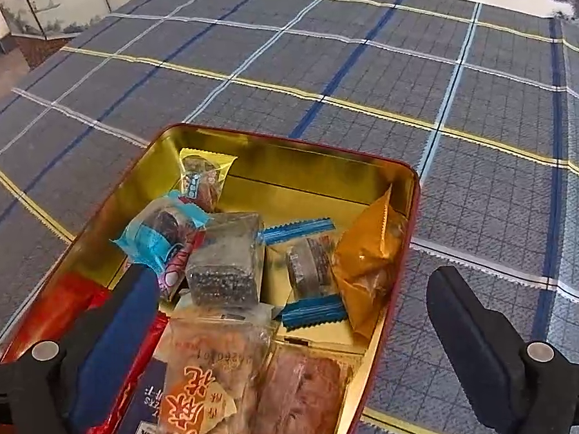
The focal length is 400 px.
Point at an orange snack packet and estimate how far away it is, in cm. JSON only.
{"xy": [366, 253], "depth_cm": 18.7}
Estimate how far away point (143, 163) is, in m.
0.254
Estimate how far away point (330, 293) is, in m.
0.208
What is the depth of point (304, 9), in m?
0.493
